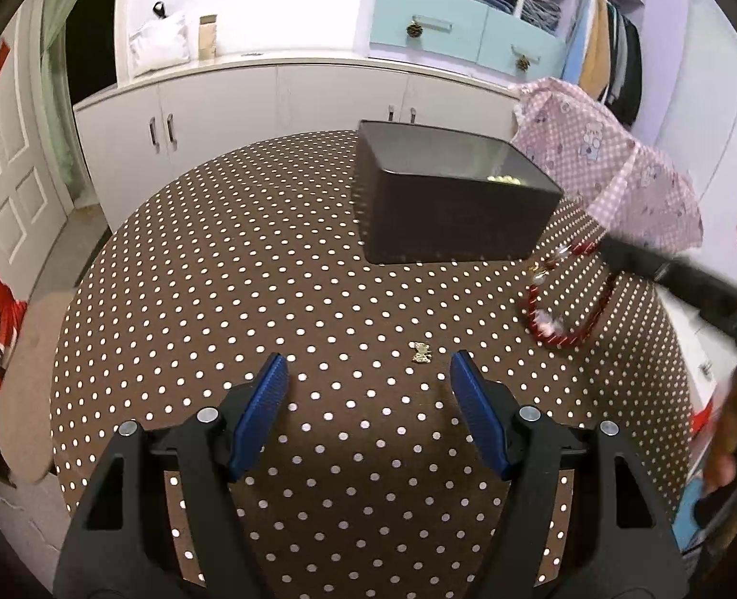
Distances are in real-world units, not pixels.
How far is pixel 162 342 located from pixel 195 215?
0.387 feet

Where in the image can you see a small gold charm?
(420, 353)

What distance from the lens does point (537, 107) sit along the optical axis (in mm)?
701

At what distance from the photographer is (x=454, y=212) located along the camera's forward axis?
16.9cm

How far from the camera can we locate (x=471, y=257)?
0.675 ft

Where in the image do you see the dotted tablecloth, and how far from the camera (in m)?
(233, 282), 0.168 m

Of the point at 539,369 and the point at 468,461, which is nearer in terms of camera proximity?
the point at 468,461

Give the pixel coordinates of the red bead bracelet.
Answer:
(567,296)

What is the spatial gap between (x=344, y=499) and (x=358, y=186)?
0.196 m

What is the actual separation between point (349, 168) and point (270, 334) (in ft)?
0.651

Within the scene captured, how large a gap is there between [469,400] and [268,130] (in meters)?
0.892

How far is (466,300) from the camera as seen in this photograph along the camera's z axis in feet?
0.602

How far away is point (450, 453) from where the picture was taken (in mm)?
121

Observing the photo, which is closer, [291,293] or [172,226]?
[291,293]

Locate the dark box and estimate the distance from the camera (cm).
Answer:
[443,215], 16.9 cm

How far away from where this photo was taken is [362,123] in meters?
0.196

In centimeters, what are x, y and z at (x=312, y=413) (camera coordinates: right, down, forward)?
(-2.5, 5.2, 12.7)

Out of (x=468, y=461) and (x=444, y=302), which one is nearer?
(x=468, y=461)

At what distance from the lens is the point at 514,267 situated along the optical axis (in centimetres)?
21.1

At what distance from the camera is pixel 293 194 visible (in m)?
0.233

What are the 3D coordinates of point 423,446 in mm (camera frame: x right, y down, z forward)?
(25, 68, 123)
